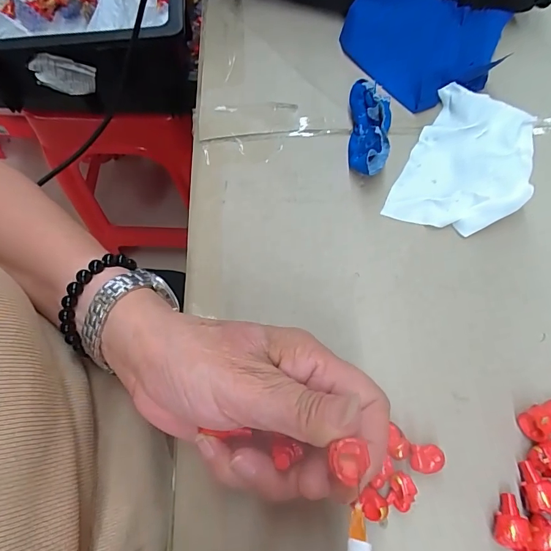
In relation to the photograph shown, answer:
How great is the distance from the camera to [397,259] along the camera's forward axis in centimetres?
26.3

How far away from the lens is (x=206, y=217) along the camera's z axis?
0.955 ft

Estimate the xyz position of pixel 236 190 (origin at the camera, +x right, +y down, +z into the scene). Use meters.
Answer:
(-0.028, -0.062, 0.292)

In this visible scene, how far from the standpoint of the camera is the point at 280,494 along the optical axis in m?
0.181

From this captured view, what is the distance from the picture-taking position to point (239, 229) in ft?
0.925

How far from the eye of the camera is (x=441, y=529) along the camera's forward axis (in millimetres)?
216

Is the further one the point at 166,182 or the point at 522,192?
the point at 166,182

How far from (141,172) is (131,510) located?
1030 mm

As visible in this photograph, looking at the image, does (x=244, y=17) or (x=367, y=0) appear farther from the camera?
(x=244, y=17)

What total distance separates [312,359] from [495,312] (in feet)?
0.471

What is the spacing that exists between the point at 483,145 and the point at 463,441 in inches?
7.76

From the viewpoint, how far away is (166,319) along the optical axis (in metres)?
0.194

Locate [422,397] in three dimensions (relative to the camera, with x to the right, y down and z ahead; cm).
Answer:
(8.7, 7.3, 23.8)

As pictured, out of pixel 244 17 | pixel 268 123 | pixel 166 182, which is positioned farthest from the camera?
pixel 166 182

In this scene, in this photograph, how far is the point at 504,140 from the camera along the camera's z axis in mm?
277

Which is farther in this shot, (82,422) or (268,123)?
(268,123)

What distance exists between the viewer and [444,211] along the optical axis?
10.55 inches

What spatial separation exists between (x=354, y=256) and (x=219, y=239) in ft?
0.310

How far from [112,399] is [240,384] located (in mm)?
132

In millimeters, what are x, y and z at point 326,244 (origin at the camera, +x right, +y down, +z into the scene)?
(34, -21, 268)

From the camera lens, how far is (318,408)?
6.51 inches

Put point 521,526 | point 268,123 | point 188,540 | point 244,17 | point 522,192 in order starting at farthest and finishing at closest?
point 244,17, point 268,123, point 522,192, point 188,540, point 521,526

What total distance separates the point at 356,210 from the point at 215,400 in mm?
168
